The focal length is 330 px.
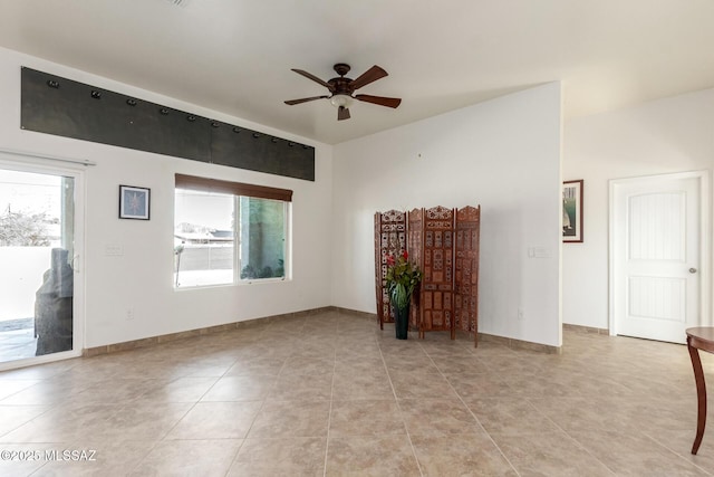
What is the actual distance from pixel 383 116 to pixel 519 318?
3.37m

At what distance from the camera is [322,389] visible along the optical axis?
2877mm

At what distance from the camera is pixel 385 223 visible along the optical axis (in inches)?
196

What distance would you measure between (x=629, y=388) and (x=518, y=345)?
1.24 m

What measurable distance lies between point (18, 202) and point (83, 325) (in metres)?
1.42

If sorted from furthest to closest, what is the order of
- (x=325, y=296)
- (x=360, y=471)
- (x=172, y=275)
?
(x=325, y=296)
(x=172, y=275)
(x=360, y=471)

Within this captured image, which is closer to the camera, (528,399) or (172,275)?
(528,399)

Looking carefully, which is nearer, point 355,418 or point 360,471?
point 360,471

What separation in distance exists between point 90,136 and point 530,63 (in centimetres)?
485

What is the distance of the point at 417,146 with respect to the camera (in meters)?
5.12

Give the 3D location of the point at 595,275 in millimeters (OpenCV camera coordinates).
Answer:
(3442, 532, 4750)

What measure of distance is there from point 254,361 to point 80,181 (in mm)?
2764

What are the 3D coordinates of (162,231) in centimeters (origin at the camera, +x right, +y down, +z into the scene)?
(-250, -9, 422)

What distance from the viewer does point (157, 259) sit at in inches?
164

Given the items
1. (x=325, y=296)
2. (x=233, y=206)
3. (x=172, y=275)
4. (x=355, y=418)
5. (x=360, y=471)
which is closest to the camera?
(x=360, y=471)

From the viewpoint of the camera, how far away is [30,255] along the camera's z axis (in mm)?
3422

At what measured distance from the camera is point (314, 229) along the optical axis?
6082 millimetres

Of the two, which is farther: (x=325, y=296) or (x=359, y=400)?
(x=325, y=296)

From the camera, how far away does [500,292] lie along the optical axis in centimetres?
428

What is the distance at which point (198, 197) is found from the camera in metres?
4.66

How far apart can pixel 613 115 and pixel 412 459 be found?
5188 millimetres

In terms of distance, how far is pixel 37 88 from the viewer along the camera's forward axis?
132 inches

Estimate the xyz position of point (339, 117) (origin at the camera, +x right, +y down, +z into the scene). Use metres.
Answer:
(-0.20, -1.37, 3.74)
